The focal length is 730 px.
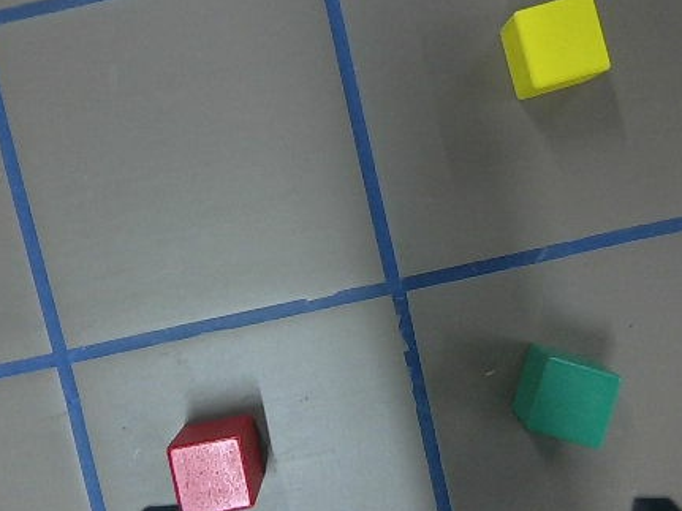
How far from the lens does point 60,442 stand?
0.518 m

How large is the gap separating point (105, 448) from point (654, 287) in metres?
0.400

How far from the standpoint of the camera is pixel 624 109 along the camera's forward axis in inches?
19.65

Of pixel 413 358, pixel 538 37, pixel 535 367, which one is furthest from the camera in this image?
pixel 413 358

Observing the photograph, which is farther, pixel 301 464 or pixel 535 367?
pixel 301 464

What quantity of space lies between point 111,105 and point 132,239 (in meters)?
0.093

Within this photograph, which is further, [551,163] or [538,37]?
[551,163]

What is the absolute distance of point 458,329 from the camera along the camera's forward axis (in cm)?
51.0

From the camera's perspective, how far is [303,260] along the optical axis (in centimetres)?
50.8

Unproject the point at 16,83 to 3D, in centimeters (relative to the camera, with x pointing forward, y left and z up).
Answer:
(50.1, 22.1, 11.8)

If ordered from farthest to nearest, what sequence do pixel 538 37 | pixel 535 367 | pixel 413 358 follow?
pixel 413 358 → pixel 535 367 → pixel 538 37

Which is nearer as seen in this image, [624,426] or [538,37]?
[538,37]

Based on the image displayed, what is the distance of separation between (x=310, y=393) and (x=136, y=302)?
0.448 ft

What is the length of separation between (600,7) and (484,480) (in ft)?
1.100

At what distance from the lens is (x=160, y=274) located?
1.671 feet

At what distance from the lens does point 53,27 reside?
0.498 m

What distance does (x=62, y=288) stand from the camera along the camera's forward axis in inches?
20.10

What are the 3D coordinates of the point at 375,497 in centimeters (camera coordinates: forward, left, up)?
(51.9, -2.5, -17.1)

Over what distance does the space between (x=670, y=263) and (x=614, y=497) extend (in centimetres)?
16.9

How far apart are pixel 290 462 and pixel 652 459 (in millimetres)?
255

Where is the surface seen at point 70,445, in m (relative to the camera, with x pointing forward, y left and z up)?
(0.518, 0.191, -0.134)

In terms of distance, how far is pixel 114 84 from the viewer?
501 millimetres

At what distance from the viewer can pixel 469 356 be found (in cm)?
51.1
